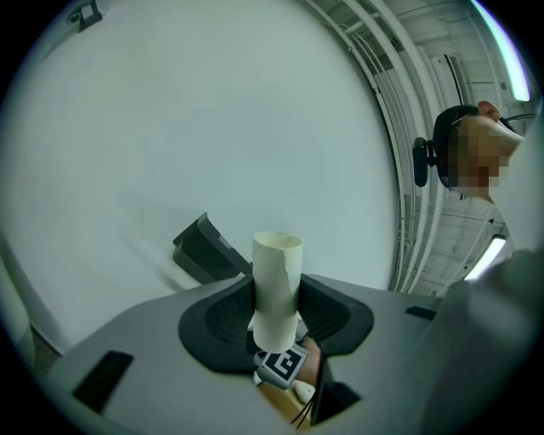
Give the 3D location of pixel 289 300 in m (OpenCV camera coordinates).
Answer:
(0.013, 0.064, 0.087)

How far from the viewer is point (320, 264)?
47.5cm

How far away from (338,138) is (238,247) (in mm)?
543

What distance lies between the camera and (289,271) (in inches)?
3.23

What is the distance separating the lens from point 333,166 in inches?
17.11

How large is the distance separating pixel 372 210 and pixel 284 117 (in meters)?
0.75

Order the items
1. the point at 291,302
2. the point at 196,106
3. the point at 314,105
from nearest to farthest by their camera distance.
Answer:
the point at 291,302, the point at 196,106, the point at 314,105

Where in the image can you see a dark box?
(201, 252)

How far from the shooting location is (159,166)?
192mm

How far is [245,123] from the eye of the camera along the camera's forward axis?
0.26 meters

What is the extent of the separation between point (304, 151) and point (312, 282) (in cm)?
37.5

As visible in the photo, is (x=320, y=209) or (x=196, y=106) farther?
(x=320, y=209)

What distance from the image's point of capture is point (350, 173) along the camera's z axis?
0.50 metres

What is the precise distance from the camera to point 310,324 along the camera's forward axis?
0.07 metres

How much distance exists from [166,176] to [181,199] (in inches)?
2.18

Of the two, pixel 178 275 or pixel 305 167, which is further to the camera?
pixel 305 167

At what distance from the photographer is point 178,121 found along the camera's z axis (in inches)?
7.57

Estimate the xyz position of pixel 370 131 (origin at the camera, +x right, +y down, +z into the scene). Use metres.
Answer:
(0.618, -0.536, 0.603)
